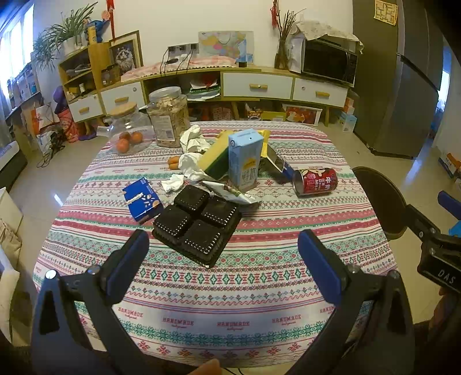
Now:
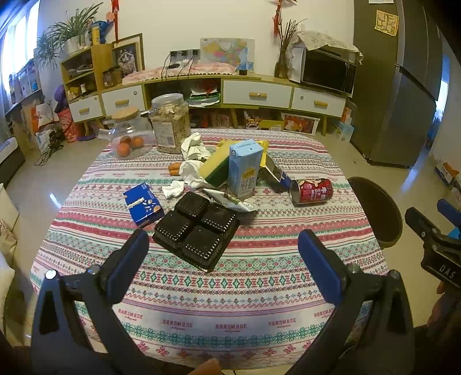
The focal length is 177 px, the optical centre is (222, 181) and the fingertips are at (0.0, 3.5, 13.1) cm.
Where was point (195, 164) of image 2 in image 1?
[194, 157]
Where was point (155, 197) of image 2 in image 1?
[154, 192]
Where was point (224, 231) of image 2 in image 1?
[225, 224]
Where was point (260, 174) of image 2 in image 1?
[261, 165]
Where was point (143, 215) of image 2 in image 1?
[142, 210]
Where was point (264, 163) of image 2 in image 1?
[265, 153]
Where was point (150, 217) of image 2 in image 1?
[149, 212]
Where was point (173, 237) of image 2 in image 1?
[172, 232]
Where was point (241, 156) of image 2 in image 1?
[240, 145]
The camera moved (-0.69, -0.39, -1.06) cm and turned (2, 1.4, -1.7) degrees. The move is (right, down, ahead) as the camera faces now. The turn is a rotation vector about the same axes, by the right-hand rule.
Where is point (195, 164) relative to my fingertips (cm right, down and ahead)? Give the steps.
In image 1: (194, 157)
Lens distortion: small
Without the rotation = (194, 157) rotated by (-2, -1.4, 1.7) degrees = (190, 162)
Disparity in x = 190 − 195 = -5 px, too small to triangulate
Estimated depth ≈ 35.1 cm
Right of the camera = (x − centre x) × depth / focal length = (195 − 222) × 35.1 / 177 = -5.4 cm
Down from the camera = (y − centre y) × depth / focal length = (164 − 181) × 35.1 / 177 = -3.4 cm
From the fingertips = (right, down, depth) − fingertips = (-5.4, -3.4, 35.1) − (0.0, 3.5, 13.1) = (-5.4, -6.9, 22.0) cm
If I closed now, would that point be between the fingertips? no
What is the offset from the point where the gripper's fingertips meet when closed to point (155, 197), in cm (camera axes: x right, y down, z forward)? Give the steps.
In image 1: (154, 192)
Lens distortion: small
Without the rotation = (154, 192) rotated by (-2, -1.4, 1.7) degrees = (148, 196)
Disparity in x = 148 − 155 = -7 px, too small to triangulate
Estimated depth ≈ 31.7 cm
Right of the camera ≈ -12.8 cm
Down from the camera ≈ 3.1 cm
From the fingertips = (right, down, depth) − fingertips = (-12.8, 3.1, 31.7) − (0.0, 3.5, 13.1) = (-12.8, -0.4, 18.6) cm
If I closed now, would that point be between the fingertips? no
